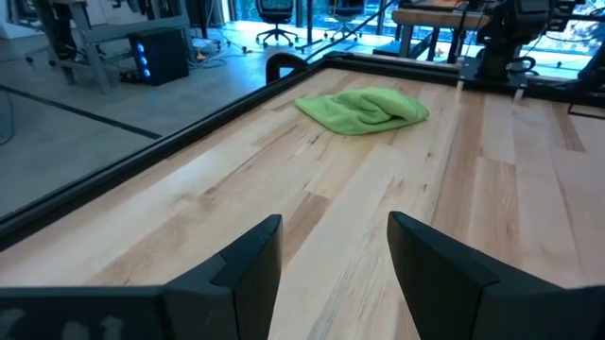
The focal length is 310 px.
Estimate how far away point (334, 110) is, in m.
0.474
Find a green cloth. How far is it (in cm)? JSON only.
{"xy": [371, 110], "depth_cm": 44.6}
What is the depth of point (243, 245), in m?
0.079
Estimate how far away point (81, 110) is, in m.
2.634
